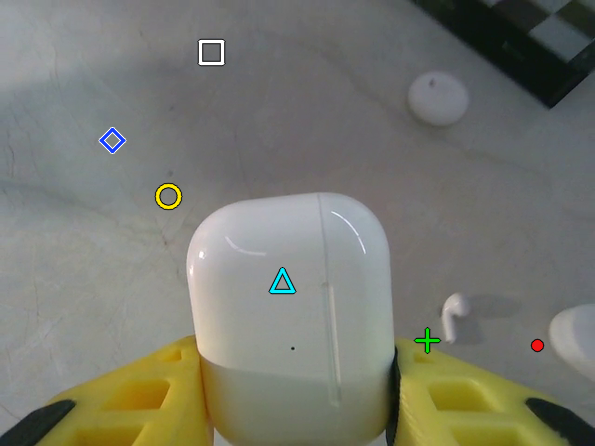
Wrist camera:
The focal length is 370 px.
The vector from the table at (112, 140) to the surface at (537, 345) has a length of 0.334 meters.
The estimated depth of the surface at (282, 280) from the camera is 0.073 meters.
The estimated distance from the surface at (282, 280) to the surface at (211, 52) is 0.303 meters.
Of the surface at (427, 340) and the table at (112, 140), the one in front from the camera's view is the surface at (427, 340).
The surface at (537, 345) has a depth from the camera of 0.241 meters.
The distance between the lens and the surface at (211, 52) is 0.319 meters.
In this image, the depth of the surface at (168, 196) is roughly 0.260 meters.
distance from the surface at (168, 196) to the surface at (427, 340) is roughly 0.201 meters
